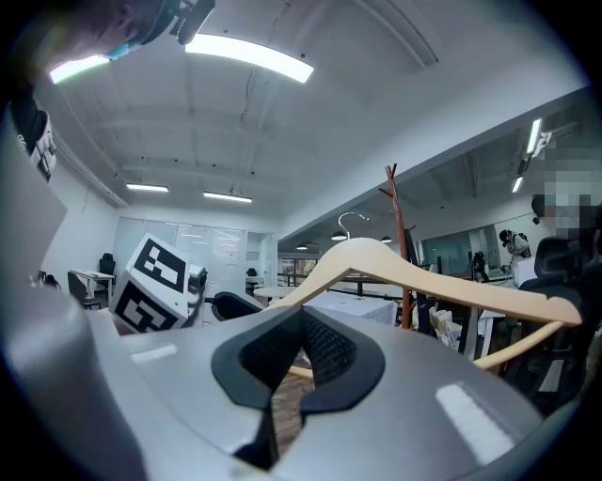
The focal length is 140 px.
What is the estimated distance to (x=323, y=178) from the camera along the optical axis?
2755 mm

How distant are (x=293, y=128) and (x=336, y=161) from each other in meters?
1.016

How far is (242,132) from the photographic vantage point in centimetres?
226.1

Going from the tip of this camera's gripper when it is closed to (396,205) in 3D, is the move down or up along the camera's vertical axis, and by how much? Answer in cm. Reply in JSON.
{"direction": "up", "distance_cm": 22.5}

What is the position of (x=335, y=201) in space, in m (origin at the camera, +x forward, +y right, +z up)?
(2.316, 0.523, 0.611)

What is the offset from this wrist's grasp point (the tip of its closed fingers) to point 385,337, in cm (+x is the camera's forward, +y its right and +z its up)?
(-5.0, 4.8, 0.2)

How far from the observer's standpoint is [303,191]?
3.473 m

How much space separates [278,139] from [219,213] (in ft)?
9.085

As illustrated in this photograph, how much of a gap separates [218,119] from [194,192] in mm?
2561

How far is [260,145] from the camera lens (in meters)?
2.607

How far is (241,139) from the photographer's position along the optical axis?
2.409 metres

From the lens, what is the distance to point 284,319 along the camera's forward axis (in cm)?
8.3

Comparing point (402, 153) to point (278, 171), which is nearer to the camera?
point (402, 153)

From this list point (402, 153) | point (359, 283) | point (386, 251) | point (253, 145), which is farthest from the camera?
point (253, 145)

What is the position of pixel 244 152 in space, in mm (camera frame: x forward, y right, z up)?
(2757, -1350, 1910)

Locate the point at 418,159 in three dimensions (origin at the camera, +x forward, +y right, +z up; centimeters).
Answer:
(112.2, 118.0, 81.6)

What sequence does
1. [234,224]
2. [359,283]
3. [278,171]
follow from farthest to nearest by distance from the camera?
[234,224]
[278,171]
[359,283]

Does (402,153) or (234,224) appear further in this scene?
(234,224)

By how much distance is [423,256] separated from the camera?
496.9 centimetres

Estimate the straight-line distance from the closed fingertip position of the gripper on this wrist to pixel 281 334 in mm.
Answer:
30

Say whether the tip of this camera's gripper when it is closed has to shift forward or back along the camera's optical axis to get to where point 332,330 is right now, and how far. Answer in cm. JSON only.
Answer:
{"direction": "back", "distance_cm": 3.5}

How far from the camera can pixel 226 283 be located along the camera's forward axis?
3633 mm

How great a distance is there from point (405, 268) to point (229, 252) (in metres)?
4.376

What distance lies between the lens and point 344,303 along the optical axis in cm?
137.2

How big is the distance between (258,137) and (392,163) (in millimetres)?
2484

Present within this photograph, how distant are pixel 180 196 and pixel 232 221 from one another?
5.952 ft

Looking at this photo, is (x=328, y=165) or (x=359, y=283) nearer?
(x=359, y=283)
